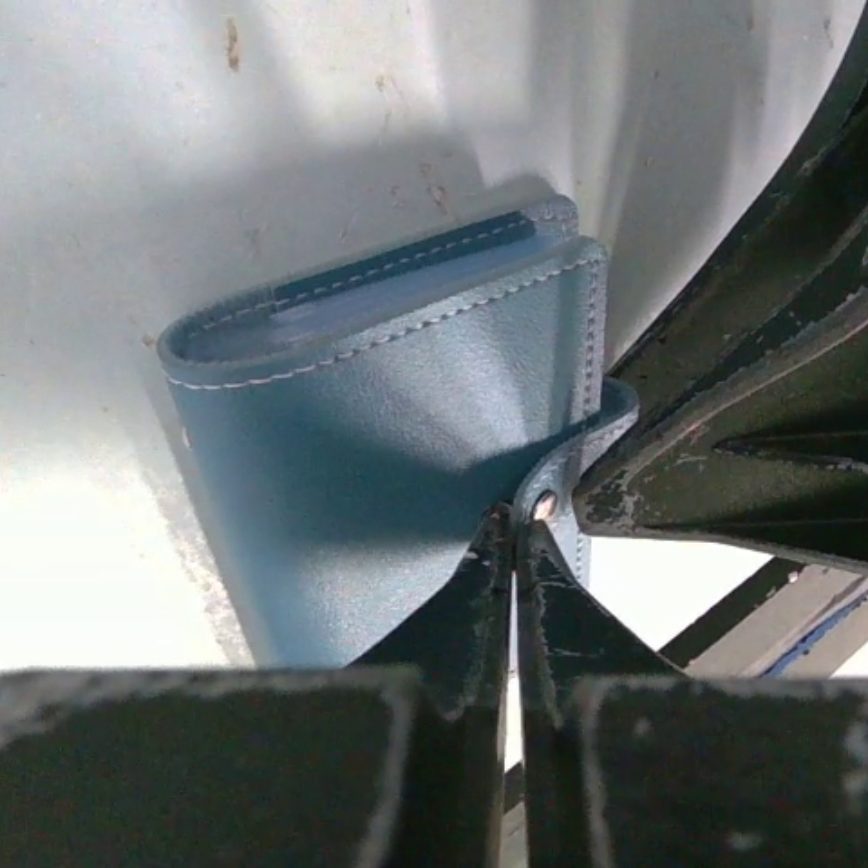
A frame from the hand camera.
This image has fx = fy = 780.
[INFO] lateral move to align with the wallet: 0.7 in to the left.
